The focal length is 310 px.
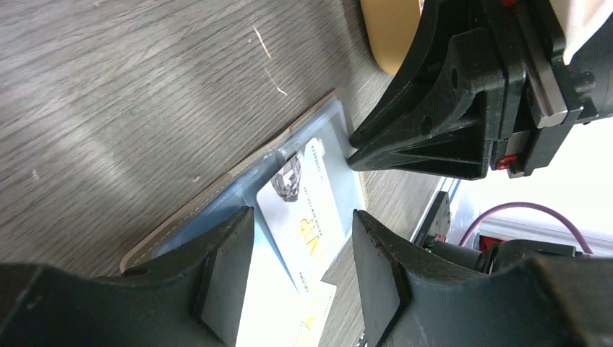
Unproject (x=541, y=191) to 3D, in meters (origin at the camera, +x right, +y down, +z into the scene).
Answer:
(0.435, 0.030, 0.573)

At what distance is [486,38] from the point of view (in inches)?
3.92

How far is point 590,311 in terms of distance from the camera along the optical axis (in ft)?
0.100

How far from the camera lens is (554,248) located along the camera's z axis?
0.952 feet

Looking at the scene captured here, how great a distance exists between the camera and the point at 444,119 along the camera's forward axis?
124 millimetres

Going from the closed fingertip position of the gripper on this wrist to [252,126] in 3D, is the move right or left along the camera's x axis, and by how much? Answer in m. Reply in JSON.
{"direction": "left", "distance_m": 0.024}

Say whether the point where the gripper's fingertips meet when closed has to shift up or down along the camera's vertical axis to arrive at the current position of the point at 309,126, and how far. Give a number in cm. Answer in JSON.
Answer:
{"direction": "up", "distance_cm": 4.7}

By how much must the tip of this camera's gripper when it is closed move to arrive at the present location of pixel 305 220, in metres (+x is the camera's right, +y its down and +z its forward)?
(0.002, 0.010, 0.046)

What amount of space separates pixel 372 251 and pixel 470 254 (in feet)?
1.001

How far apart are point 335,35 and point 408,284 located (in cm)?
17.1

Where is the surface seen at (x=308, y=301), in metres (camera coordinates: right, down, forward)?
(0.001, 0.086, 0.213)

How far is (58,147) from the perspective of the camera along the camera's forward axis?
95 millimetres

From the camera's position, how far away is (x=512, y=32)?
9.5 centimetres

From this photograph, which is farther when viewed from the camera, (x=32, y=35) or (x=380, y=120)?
(x=380, y=120)

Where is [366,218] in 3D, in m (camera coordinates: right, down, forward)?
(0.024, 0.017, 0.123)

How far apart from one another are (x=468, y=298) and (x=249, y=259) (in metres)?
0.100

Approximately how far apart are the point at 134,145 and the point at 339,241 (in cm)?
15.9

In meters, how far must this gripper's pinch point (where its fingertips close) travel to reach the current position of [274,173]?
0.032

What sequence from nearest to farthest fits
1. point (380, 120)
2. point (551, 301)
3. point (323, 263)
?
point (551, 301)
point (380, 120)
point (323, 263)

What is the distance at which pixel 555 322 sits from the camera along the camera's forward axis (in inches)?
1.22

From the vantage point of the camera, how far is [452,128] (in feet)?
0.433

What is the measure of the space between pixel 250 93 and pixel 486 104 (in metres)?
0.100

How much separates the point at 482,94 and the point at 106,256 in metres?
0.143

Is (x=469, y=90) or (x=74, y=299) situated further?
(x=469, y=90)

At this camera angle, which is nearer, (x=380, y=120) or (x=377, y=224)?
(x=377, y=224)

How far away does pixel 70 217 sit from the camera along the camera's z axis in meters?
0.100

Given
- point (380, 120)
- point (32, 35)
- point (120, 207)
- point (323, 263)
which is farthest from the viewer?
point (323, 263)
